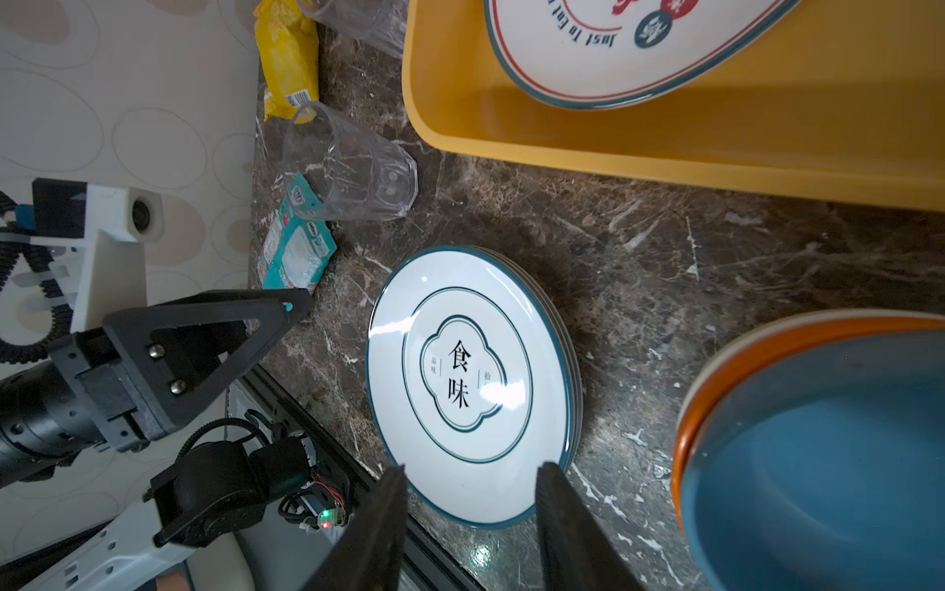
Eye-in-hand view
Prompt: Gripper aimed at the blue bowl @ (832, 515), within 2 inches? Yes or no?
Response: No

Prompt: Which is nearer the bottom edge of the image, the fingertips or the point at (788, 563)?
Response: The point at (788, 563) is closer to the bottom edge than the fingertips.

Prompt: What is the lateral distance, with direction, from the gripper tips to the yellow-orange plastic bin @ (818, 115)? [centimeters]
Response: Around 16.2 centimeters right.

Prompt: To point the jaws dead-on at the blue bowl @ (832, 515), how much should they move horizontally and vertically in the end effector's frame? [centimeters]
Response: You'd move 12.9 centimeters right and 3.2 centimeters down.

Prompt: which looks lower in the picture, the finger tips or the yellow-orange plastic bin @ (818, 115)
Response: The finger tips are lower in the picture.

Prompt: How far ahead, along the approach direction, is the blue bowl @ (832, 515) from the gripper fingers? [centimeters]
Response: Around 0.9 centimeters to go.

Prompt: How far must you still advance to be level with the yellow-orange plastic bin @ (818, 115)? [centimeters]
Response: Approx. 10.8 centimeters.

